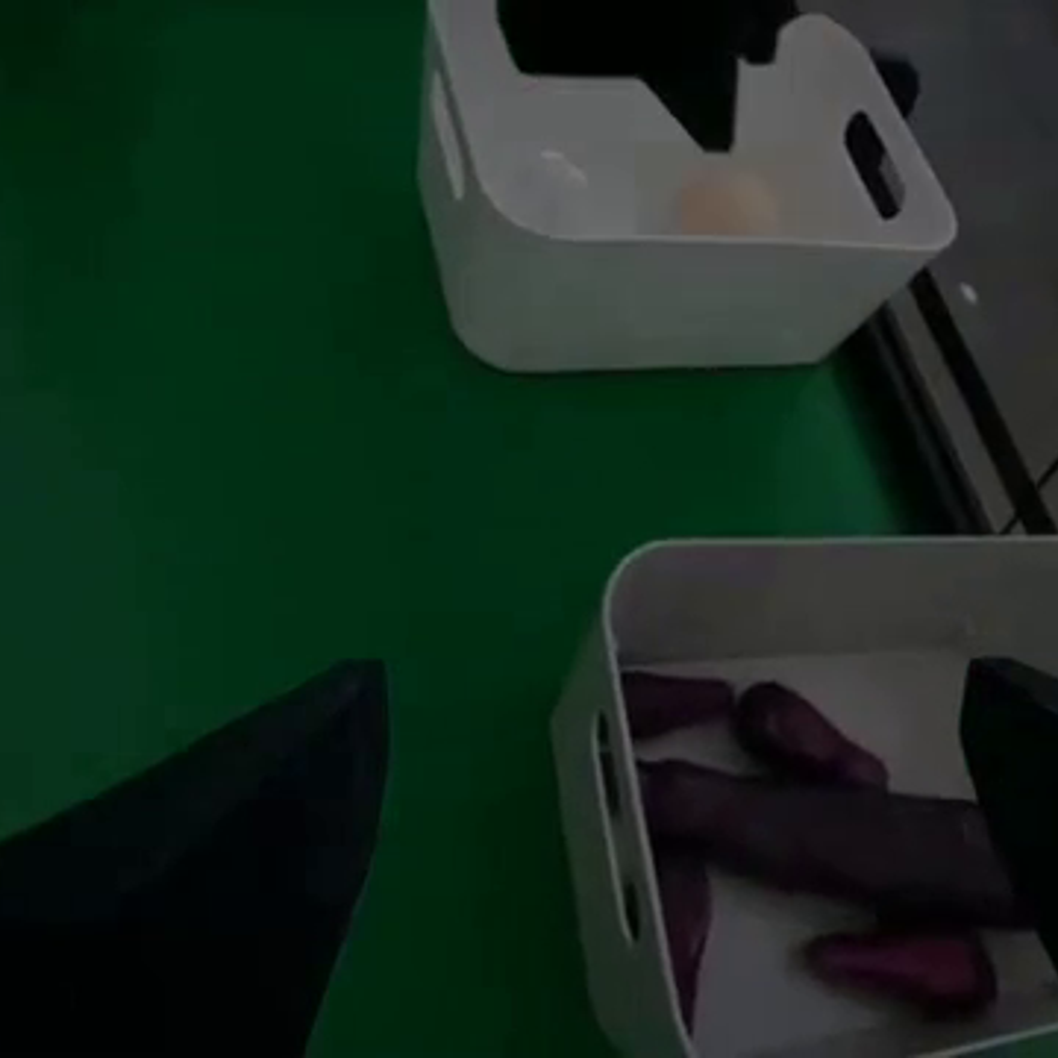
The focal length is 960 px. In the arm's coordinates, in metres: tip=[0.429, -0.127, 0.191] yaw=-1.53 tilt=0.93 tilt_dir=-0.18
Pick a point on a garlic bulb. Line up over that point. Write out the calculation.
Garlic bulb: pixel (727, 201)
Going straight down, the gripper lands at: (440, 942)
Gap right in the picture ≈ 0.104 m
Gap up in the picture ≈ 0.325 m
Picture right, in the arm's axes = (cos(yaw), sin(yaw)) = (cos(-1.53), sin(-1.53)) = (0.041, -0.999)
Picture up, in the arm's axes = (-sin(yaw), cos(yaw)) = (0.999, 0.041)
Move = gap right · picture right + gap up · picture up = 0.104 · (0.041, -0.999) + 0.325 · (0.999, 0.041) = (0.329, -0.091) m
New position = tip + move = (0.429, -0.127) + (0.329, -0.091) = (0.758, -0.218) m
Distance to move = √(0.329² + (-0.091)²) = 0.341 m
Lined up before the move (within 0.02 m)? 0.341 ≥ 0.02, so no
